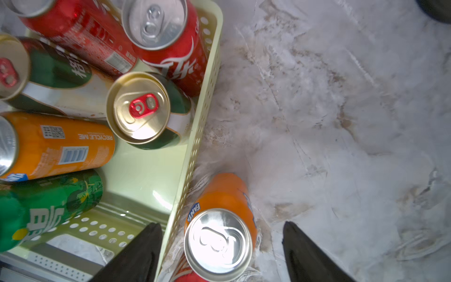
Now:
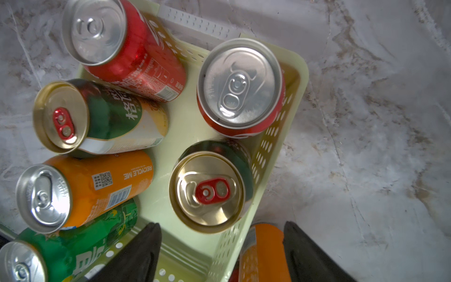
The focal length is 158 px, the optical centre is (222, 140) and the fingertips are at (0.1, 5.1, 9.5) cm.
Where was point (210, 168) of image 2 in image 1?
[141, 88]
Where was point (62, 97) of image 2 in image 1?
[5, 49]
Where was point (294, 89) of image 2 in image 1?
[213, 30]
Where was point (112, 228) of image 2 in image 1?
[73, 193]
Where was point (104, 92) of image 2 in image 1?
[48, 48]
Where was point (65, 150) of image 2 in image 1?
[8, 95]
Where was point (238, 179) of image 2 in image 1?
[163, 91]
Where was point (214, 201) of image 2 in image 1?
[146, 113]
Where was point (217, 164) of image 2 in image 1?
[146, 83]
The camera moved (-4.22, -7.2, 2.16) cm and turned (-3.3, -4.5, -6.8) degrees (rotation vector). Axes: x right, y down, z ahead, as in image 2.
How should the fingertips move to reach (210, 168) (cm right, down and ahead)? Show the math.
Match in image 1: (141, 88)
Lens distortion: small
Without the rotation = (141, 88) rotated by (3.3, 4.5, 6.8) degrees = (162, 71)
Shift in y = 71 - 168 = -97 px
Pixels from centre = 71 - 140 = -69 px
Depth = (focal length × move down - pixels from centre × move ahead) / shift = (158 × (-7.2) - (-69) × 2.16) / (-97) = (-1137.6 - (-149.04)) / (-97) = -988.56 / (-97) = 10.2 cm
Right of the camera = (x - centre x) × depth / focal length = (210 - 222) × 10.2 / 158 = -0.8 cm
Down from the camera = (y - centre y) × depth / focal length = (168 - 140) × 10.2 / 158 = 1.8 cm
Offset = (right, down, depth) - fingertips = (-0.8, 1.8, 10.2) - (0.1, 5.1, 9.5) = (-0.9, -3.3, 0.7) cm
Would closing now pinch that exact spot? no
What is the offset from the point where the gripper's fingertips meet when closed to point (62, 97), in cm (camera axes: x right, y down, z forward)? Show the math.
Match in image 1: (5, 49)
Lens distortion: small
Without the rotation = (5, 49) rotated by (3.3, 4.5, 6.8) degrees = (42, 23)
Shift in y = 23 - 97 = -74 px
Pixels from centre = 23 - 140 = -117 px
Depth = (focal length × move down - pixels from centre × move ahead) / shift = (158 × (-7.2) - (-117) × 2.16) / (-74) = (-1137.6 - (-252.72)) / (-74) = -884.88 / (-74) = 12.0 cm
Right of the camera ≈ -12.1 cm
Down from the camera ≈ -3.0 cm
Offset = (right, down, depth) - fingertips = (-12.1, -3.0, 12.0) - (0.1, 5.1, 9.5) = (-12.2, -8.1, 2.5) cm
Would closing now pinch that exact spot? no
